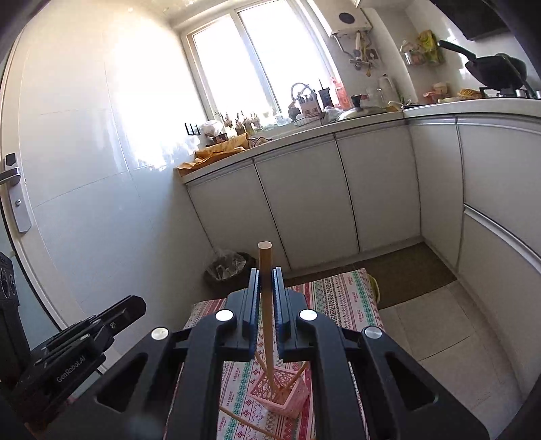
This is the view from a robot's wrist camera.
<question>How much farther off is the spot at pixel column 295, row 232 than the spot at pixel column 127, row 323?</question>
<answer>roughly 935 millimetres</answer>
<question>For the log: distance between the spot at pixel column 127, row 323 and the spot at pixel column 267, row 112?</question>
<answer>roughly 1593 millimetres</answer>
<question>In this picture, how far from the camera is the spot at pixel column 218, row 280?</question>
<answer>roughly 906 millimetres</answer>
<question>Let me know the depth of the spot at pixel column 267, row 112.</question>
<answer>roughly 1418 millimetres</answer>
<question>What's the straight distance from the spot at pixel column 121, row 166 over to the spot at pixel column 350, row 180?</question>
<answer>roughly 988 millimetres</answer>
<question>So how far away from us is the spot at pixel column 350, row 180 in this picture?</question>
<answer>roughly 913 millimetres</answer>
